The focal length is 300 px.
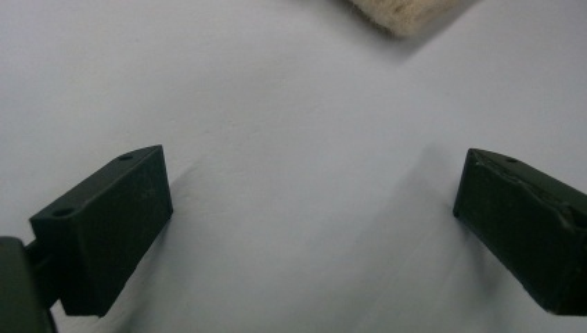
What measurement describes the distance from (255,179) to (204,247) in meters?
0.03

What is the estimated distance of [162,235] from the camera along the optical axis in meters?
0.09

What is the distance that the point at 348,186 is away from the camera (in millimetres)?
103

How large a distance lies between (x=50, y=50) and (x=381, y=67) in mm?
137

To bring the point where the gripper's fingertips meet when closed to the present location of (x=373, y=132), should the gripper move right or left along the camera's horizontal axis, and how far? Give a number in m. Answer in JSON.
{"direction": "right", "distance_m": 0.025}

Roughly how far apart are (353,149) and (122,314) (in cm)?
8.9

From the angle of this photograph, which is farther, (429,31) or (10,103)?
(429,31)

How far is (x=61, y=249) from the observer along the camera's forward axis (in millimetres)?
55

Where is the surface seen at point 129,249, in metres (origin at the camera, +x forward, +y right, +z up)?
(0.069, -0.038, -0.019)

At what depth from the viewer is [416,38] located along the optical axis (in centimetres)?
13.2

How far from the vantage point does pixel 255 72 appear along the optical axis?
0.399 feet

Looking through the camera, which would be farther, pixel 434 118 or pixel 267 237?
pixel 434 118

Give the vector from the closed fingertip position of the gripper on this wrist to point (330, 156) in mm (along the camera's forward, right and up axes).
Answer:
(0, 8, -1)

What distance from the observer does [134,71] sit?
120 millimetres

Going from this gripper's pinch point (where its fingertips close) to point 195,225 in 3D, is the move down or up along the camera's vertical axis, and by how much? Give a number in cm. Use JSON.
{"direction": "down", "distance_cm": 2.3}

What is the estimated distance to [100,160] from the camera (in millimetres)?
104

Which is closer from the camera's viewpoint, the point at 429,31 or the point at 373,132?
the point at 373,132

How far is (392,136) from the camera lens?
111 millimetres

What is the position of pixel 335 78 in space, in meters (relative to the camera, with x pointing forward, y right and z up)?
(0.121, 0.017, 0.036)

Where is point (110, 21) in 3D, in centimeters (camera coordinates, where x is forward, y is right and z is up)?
(13.1, -8.0, 6.4)

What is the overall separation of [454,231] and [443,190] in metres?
0.01

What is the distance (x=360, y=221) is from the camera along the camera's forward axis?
98 millimetres

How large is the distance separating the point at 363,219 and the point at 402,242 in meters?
0.01

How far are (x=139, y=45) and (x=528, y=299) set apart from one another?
167 millimetres

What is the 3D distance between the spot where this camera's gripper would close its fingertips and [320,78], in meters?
0.03
